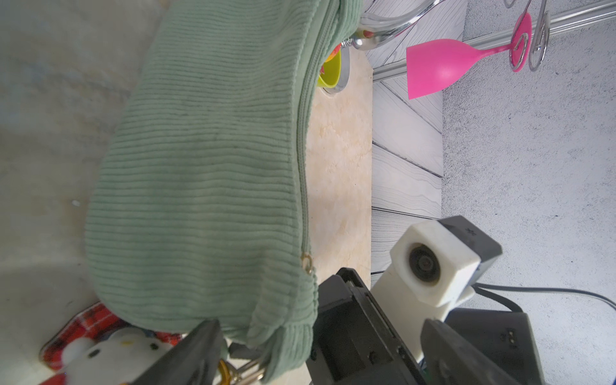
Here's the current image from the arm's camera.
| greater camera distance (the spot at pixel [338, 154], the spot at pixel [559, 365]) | the spot at pixel [559, 365] |
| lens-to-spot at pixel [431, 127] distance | 0.673 meters |
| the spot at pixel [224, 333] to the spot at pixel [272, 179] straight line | 0.070 meters |
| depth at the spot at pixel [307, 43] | 0.121 meters |
